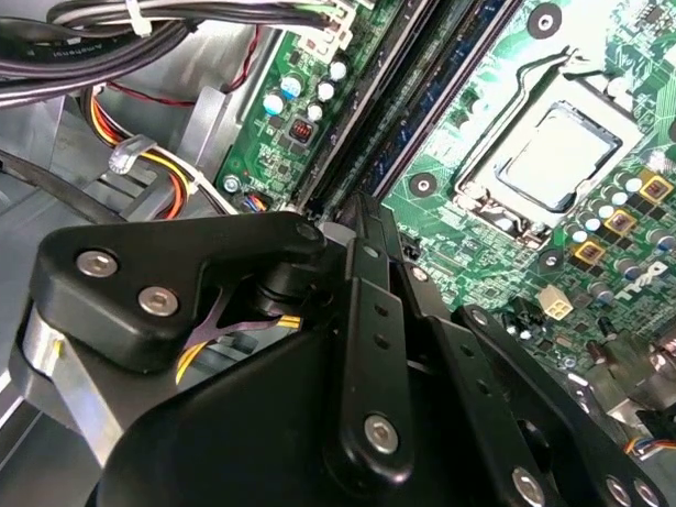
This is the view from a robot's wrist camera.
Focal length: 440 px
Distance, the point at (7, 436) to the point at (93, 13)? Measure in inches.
~5.3 inches

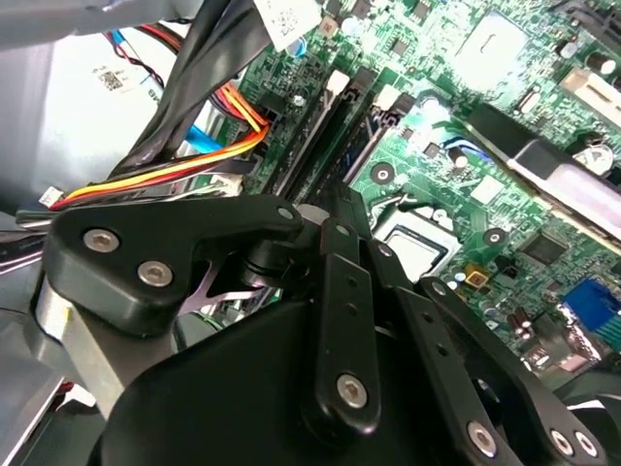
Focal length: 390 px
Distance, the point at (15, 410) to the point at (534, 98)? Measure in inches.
~11.2 inches

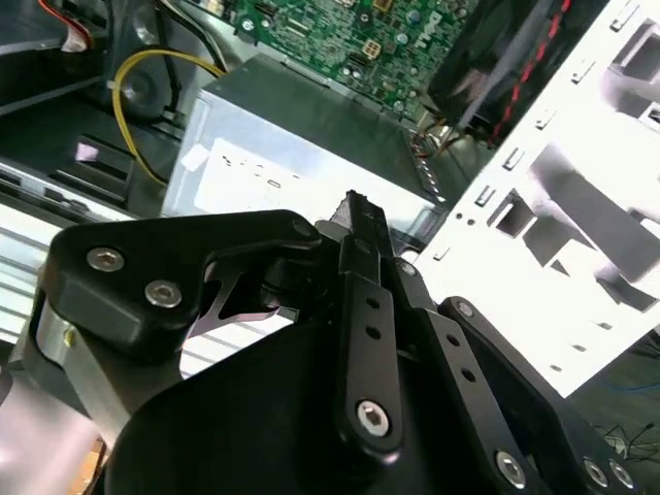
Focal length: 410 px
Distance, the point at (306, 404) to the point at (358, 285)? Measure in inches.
~1.4 inches

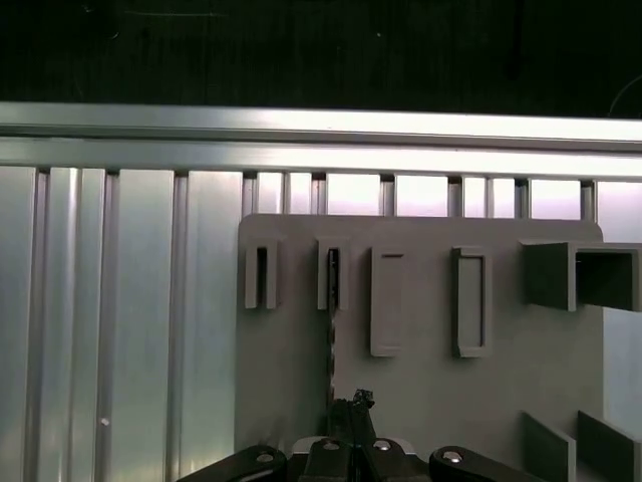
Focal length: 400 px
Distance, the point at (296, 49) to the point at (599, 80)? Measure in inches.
~32.4 inches

